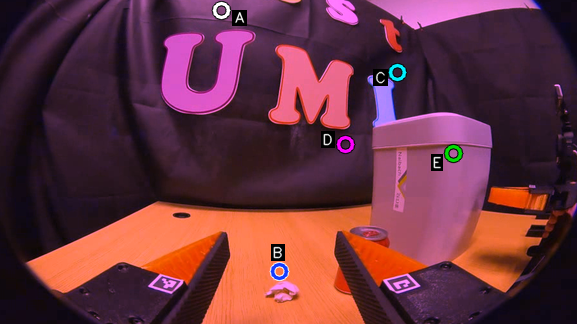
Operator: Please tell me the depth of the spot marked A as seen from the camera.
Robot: 0.53 m.
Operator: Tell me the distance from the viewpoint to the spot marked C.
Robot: 0.82 m, roughly.
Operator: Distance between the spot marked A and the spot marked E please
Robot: That's roughly 0.84 m.
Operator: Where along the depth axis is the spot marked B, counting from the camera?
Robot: It's roughly 0.29 m from the lens.
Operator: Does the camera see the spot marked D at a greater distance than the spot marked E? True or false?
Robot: True
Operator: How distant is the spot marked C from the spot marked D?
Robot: Looks like 0.56 m.
